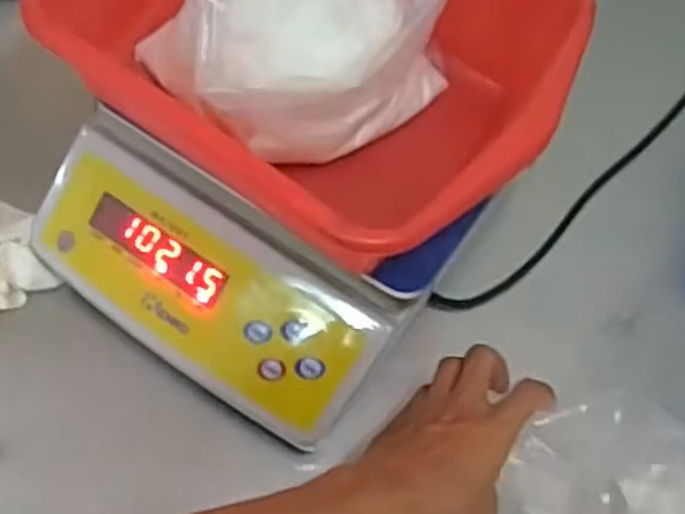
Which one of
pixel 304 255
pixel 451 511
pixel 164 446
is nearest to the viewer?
pixel 451 511

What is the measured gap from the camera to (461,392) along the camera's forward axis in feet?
1.74

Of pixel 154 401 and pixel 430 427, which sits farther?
pixel 154 401

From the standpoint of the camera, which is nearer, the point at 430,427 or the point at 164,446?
the point at 430,427

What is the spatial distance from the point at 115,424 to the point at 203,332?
101 mm

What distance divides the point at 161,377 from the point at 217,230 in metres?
0.12

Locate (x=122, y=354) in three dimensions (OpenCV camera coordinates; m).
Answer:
(-0.158, 0.070, 0.590)

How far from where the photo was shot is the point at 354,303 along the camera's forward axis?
0.52 meters

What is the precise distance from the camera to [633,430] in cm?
53.2

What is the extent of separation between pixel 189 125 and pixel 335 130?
9.2 cm

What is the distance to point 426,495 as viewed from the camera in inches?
18.64

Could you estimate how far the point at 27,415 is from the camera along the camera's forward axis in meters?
0.56

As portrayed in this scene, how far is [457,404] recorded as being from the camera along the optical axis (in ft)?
1.72

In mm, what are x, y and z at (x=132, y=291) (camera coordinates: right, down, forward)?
(-144, 24, 563)

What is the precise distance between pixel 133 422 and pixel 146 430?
11 mm

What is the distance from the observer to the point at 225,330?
1.798ft

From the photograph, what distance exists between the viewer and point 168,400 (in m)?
0.59

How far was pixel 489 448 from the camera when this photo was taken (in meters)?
0.51

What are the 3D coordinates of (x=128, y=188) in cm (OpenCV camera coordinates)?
(-14.4, -4.6, 55.4)

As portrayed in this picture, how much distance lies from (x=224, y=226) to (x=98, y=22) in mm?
155

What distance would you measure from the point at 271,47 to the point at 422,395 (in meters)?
0.24

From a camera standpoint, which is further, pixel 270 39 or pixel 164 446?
pixel 164 446

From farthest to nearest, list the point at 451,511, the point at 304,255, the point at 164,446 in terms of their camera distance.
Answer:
1. the point at 164,446
2. the point at 304,255
3. the point at 451,511
